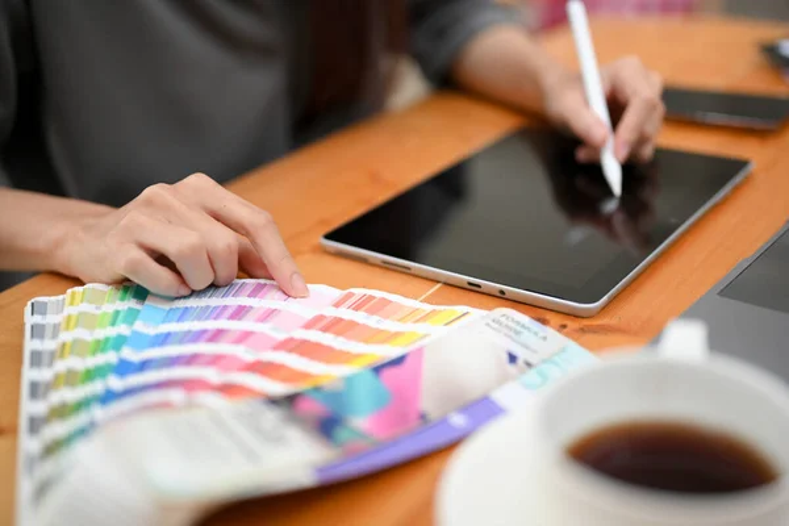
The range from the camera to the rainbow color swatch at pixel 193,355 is 63 cm.
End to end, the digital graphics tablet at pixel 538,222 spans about 27 cm.
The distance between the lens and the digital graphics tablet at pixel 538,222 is 79 cm.
